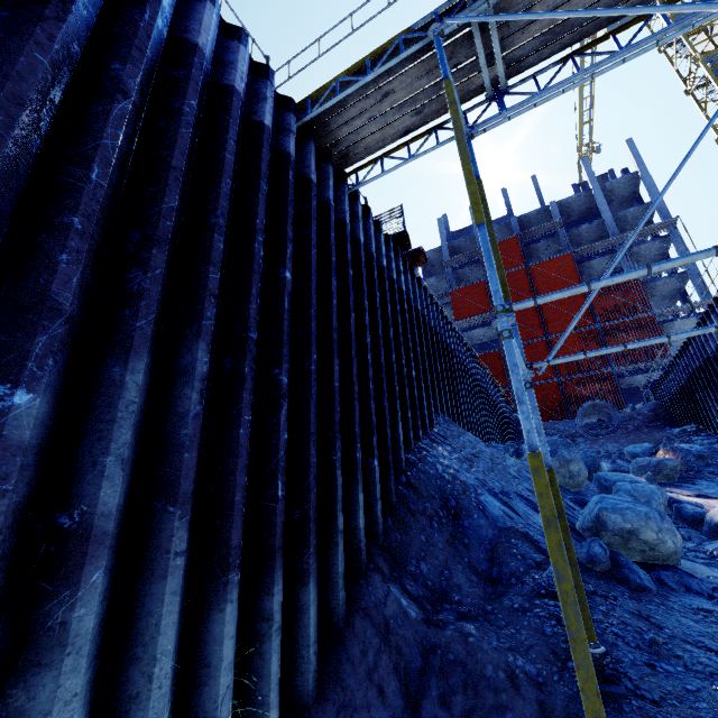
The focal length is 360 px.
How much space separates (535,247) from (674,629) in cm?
4147

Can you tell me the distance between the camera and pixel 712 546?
21.6 feet

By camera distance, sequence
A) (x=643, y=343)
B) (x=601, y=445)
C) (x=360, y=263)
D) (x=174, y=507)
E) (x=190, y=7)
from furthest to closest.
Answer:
(x=601, y=445), (x=360, y=263), (x=190, y=7), (x=643, y=343), (x=174, y=507)

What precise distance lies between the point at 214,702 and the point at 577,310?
120 ft

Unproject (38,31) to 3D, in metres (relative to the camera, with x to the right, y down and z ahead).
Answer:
(-2.11, -2.15, 2.36)

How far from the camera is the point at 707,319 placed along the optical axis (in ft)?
41.0

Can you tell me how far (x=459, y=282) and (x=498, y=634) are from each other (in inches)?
1728

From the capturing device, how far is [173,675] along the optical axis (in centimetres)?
224

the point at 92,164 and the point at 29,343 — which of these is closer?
the point at 29,343

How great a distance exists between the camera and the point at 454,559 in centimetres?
470

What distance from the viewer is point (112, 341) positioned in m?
2.39

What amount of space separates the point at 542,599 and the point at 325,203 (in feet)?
19.7

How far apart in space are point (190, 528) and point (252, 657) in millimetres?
1192

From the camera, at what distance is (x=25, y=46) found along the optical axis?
2.27 metres

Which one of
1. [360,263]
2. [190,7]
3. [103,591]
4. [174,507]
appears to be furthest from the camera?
[360,263]

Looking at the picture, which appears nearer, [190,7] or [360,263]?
[190,7]

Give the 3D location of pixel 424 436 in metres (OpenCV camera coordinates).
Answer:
(1.31, 1.55, 7.16)

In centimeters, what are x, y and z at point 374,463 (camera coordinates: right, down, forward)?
(21, 148, 505)

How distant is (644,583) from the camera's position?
14.5 ft

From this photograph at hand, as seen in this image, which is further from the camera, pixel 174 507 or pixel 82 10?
pixel 82 10

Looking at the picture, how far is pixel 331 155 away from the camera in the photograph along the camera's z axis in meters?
6.32

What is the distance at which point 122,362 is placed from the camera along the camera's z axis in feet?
7.73

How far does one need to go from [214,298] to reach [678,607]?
606cm
